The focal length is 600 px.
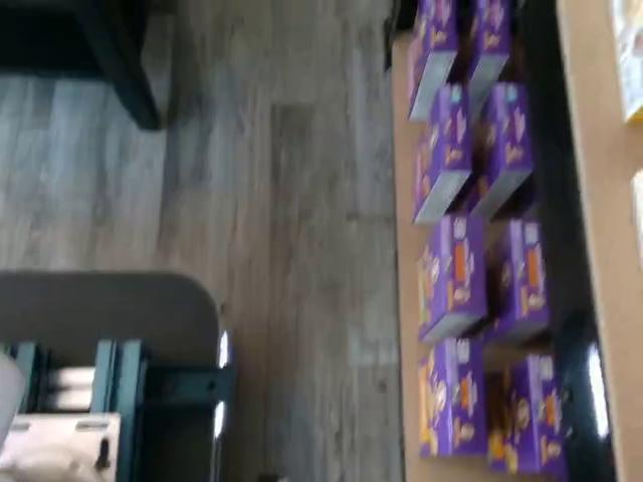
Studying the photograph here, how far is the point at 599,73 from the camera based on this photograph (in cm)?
37.8

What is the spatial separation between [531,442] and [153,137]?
0.85 m

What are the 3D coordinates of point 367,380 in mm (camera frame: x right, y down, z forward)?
(63, 218, 1029)

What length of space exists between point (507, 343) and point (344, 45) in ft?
2.27

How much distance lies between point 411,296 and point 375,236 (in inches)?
6.28

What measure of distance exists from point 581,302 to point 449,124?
1.886 feet

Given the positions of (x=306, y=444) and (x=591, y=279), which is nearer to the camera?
(x=591, y=279)

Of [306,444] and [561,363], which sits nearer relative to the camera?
[561,363]

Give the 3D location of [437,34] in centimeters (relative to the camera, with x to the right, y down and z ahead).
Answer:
(16.3, -33.0, 92.6)

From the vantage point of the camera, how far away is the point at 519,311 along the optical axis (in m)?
0.80

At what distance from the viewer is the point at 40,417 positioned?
607mm

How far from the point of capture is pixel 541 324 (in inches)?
32.04

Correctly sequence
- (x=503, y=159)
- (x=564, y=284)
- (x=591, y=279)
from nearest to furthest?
(x=591, y=279) → (x=564, y=284) → (x=503, y=159)

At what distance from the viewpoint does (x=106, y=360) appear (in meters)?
0.64

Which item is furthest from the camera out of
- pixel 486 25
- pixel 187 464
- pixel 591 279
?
pixel 486 25

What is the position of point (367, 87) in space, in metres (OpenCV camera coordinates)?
(0.075, -0.330, 1.218)

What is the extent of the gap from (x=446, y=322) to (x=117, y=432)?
0.45 m

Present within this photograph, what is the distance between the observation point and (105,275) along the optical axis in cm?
71.9

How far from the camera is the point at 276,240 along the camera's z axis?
1103 millimetres

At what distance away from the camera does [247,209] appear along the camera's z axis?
112.1cm

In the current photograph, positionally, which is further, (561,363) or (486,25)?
(486,25)

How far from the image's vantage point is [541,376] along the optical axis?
76.3 centimetres

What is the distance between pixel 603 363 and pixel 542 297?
0.49 metres
